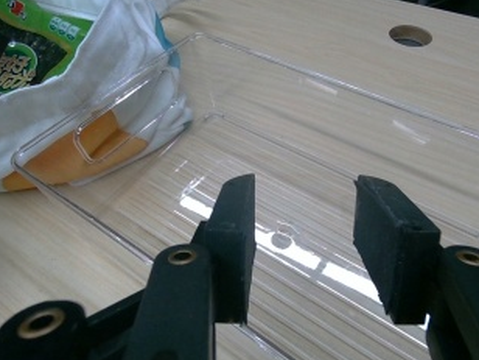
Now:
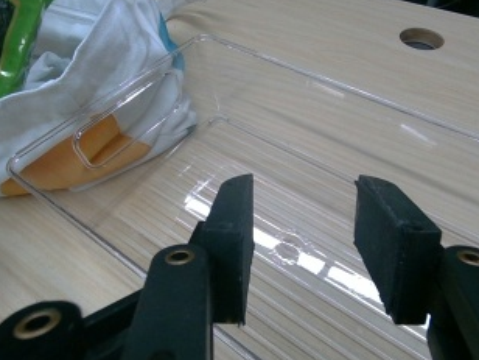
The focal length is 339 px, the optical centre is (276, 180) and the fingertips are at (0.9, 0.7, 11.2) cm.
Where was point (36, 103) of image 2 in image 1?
[40, 98]
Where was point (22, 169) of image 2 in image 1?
[26, 162]
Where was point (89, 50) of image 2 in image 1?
[90, 48]
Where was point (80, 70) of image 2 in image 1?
[81, 67]
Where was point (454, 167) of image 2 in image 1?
[443, 159]
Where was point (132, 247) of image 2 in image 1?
[132, 238]
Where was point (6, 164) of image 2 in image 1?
[11, 158]
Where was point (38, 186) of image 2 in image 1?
[42, 179]
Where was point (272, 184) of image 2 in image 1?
[266, 177]
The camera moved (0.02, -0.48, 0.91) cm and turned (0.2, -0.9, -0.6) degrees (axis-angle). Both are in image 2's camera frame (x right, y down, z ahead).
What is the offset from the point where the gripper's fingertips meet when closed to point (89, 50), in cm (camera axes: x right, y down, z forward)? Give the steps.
In image 1: (90, 48)
Lens distortion: small
With the camera's turn undone = (90, 48) rotated by (-0.2, 0.9, 0.6) degrees = (98, 49)
Shift in x = 98 - 89 = 9 px, too small to triangulate
Depth by eye ≈ 19.4 cm
Right of the camera = (x - centre x) × depth / focal length = (89 - 276) × 19.4 / 339 = -10.7 cm
Down from the camera = (y - centre y) × depth / focal length = (50 - 180) × 19.4 / 339 = -7.4 cm
From the fingertips = (right, down, depth) - fingertips = (-10.7, -7.4, 19.4) - (0.9, 0.7, 11.2) = (-11.6, -8.1, 8.2) cm
Would the fingertips close on that exact spot? no
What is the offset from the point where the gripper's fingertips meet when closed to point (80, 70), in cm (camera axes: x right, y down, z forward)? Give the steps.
In image 1: (81, 67)
Lens distortion: small
With the camera's turn undone = (81, 67) rotated by (-0.2, 0.9, 0.6) degrees = (89, 67)
Shift in x = 89 - 80 = 9 px, too small to triangulate
Depth by eye ≈ 18.9 cm
Right of the camera = (x - centre x) × depth / focal length = (80 - 276) × 18.9 / 339 = -10.9 cm
Down from the camera = (y - centre y) × depth / focal length = (70 - 180) × 18.9 / 339 = -6.1 cm
From the fingertips = (right, down, depth) - fingertips = (-10.9, -6.1, 18.9) - (0.9, 0.7, 11.2) = (-11.8, -6.8, 7.7) cm
Would the fingertips close on that exact spot? no
